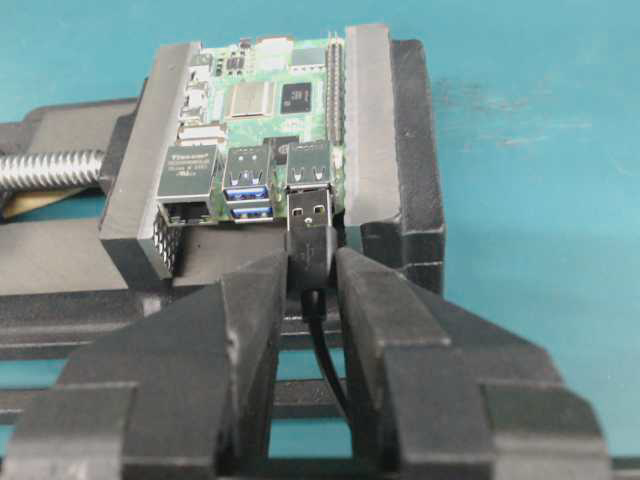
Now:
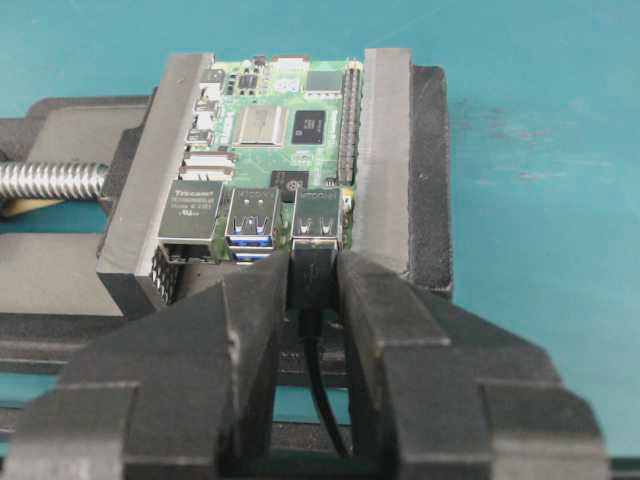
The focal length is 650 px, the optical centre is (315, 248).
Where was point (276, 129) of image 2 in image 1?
[265, 101]
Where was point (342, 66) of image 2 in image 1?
[324, 43]
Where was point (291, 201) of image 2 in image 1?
[283, 162]
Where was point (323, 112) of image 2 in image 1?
[309, 84]
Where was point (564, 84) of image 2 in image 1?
[538, 58]
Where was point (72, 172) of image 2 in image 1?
[70, 159]
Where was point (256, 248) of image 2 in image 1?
[253, 201]
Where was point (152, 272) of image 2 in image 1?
[154, 236]
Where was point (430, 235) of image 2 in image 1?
[419, 185]
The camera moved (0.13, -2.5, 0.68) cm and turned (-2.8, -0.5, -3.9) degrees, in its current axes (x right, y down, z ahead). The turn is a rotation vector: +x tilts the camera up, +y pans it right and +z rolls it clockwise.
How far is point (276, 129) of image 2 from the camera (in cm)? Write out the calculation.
In image 1: (265, 101)
Lens distortion: small
Without the rotation = (265, 101) rotated by (2.8, 0.5, 3.9) degrees = (281, 64)
Disparity in y = 64 - 129 = -65 px
Pixels from centre = 64 - 248 = -184 px
Depth = (focal length * move down - pixels from centre * move ahead) / disparity = (650 * (-2.5) - (-184) * 0.68) / (-65) = (-1625 - (-125.12)) / (-65) = -1499.88 / (-65) = 23.1 cm
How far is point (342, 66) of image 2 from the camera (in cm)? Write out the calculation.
In image 1: (324, 43)
Lens distortion: small
Without the rotation = (324, 43) rotated by (2.8, 0.5, 3.9) degrees = (345, 9)
Disparity in y = 9 - 66 = -57 px
Pixels from centre = 9 - 248 = -239 px
Depth = (focal length * move down - pixels from centre * move ahead) / disparity = (650 * (-2.5) - (-239) * 0.68) / (-57) = (-1625 - (-162.52)) / (-57) = -1462.48 / (-57) = 25.7 cm
